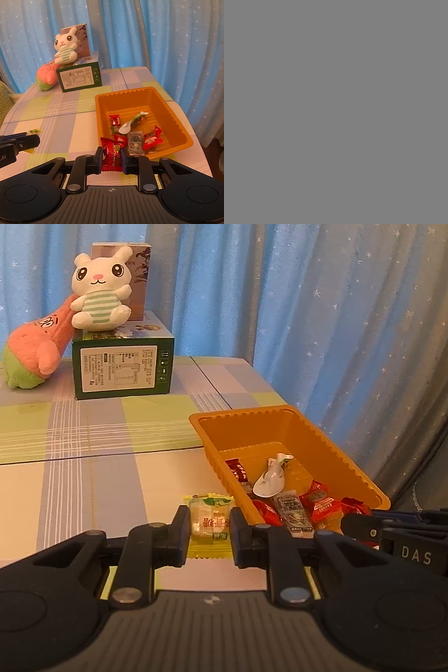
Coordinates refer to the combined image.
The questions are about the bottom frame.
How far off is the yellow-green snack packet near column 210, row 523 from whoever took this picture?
140 mm.

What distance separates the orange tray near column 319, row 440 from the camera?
473 mm.

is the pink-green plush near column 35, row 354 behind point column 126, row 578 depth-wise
Yes.

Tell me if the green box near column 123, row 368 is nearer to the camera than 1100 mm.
Yes.

